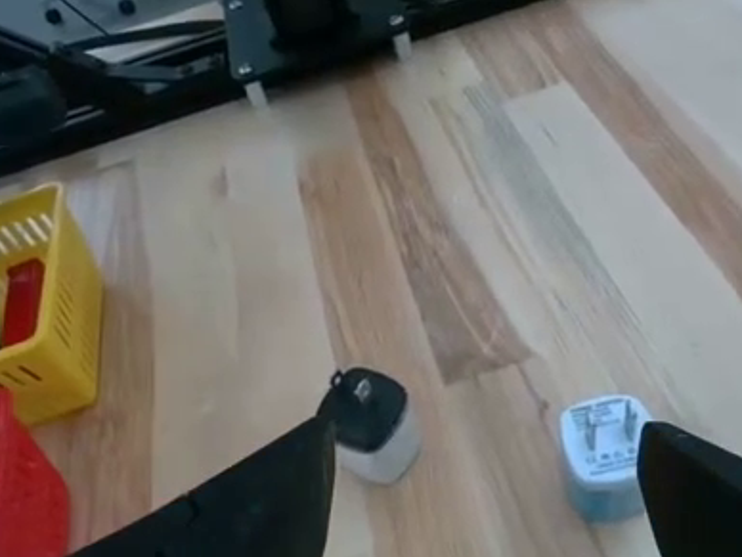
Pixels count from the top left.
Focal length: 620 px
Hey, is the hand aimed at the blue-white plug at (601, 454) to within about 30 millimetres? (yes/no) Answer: No.
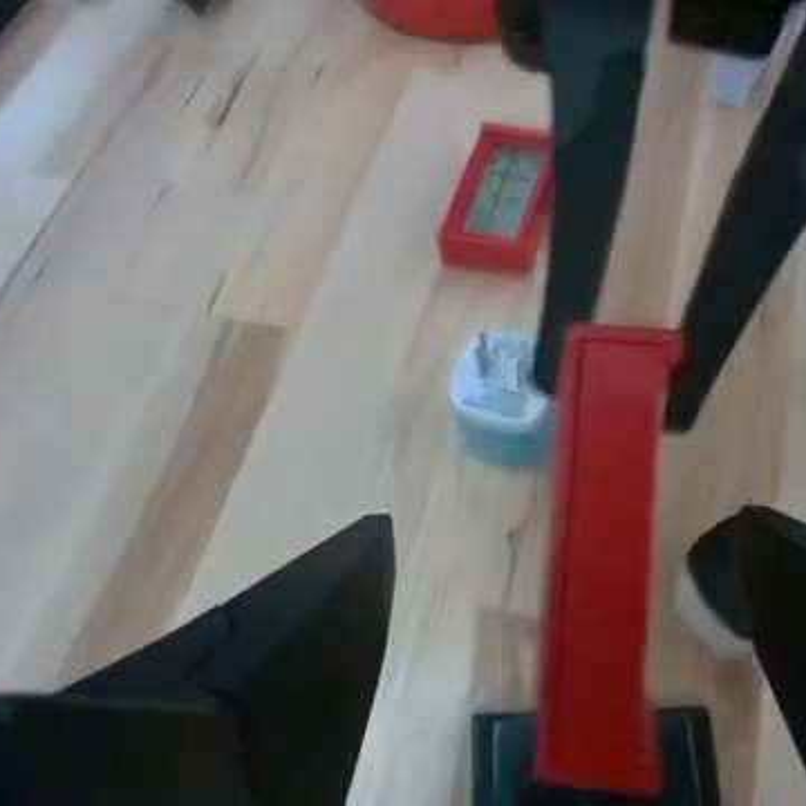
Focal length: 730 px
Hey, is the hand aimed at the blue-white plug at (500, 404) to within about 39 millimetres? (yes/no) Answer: Yes.
